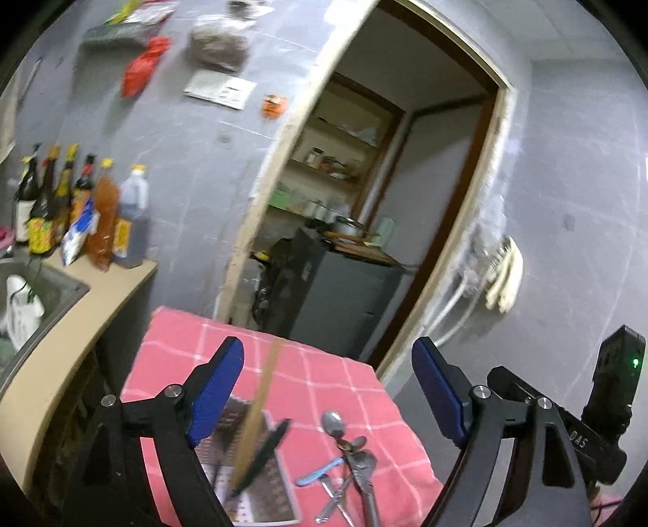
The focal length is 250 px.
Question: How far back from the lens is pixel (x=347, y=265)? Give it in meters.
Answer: ~1.133 meters

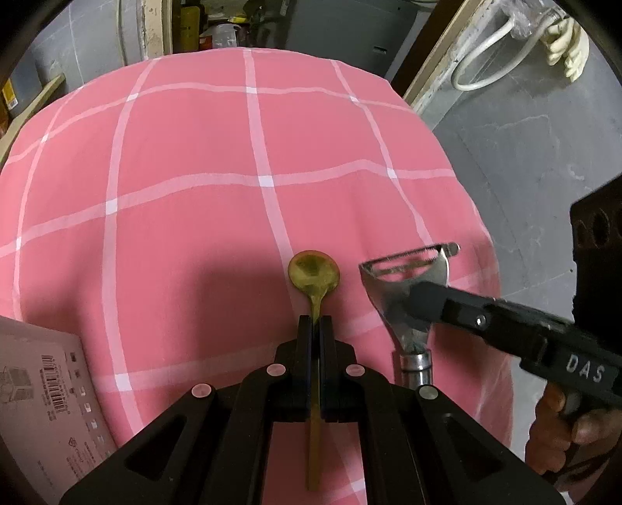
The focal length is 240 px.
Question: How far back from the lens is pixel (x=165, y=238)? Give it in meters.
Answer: ~0.109 meters

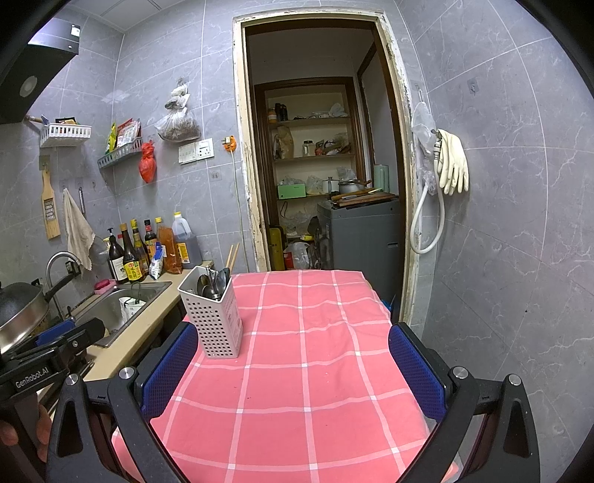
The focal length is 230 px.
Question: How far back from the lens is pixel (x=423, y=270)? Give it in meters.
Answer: ~0.960 meters

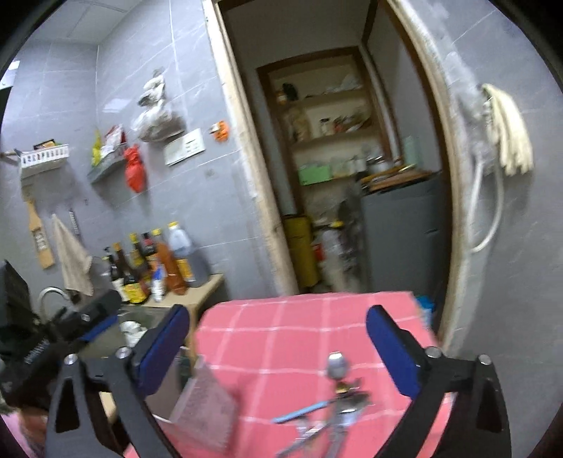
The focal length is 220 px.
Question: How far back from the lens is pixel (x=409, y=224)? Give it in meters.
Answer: ~0.922 meters

